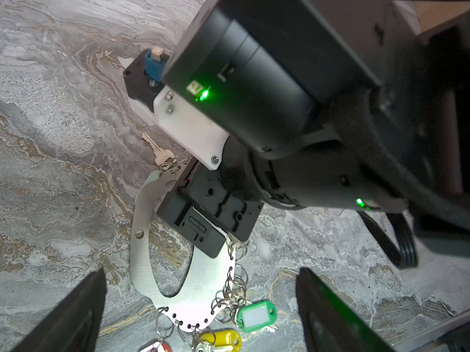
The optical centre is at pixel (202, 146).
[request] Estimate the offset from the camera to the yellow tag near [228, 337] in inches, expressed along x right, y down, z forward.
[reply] (1.2, 7.5, 10.0)
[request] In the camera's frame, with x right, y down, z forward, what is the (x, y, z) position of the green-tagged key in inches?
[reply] (2.5, 7.1, 10.6)
